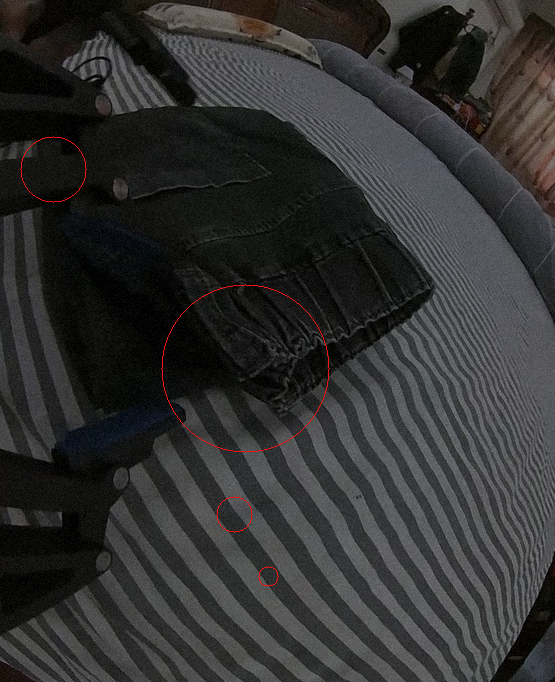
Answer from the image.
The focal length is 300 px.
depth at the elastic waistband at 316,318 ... 134 mm
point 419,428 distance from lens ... 184 mm
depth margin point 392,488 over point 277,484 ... 22 mm
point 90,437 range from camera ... 69 mm
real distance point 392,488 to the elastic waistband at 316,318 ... 112 mm
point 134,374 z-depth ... 121 mm
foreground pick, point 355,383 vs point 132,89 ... point 355,383
